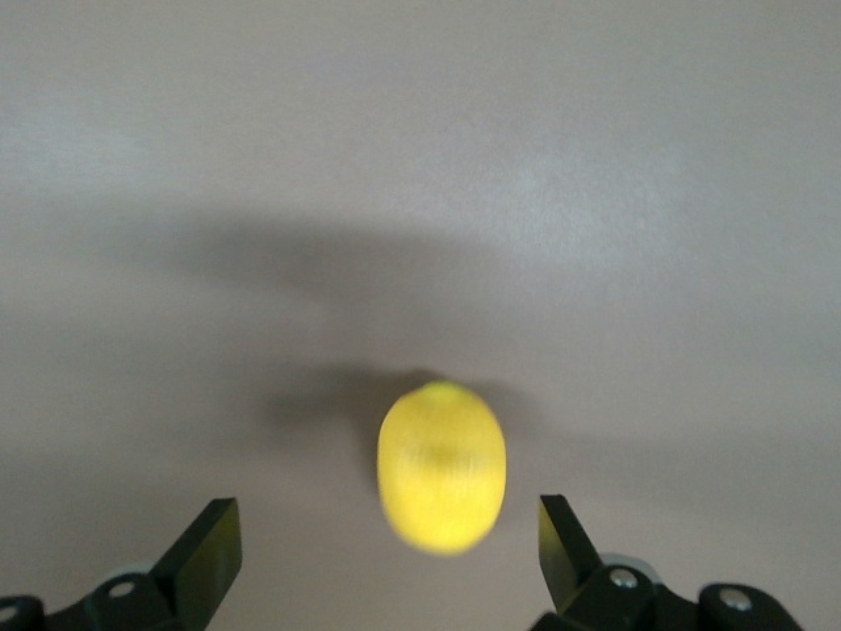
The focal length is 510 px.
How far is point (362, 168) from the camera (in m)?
0.23
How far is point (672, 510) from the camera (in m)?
0.24
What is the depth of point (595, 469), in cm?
24.4
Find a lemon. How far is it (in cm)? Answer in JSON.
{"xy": [443, 467], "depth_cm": 19.6}
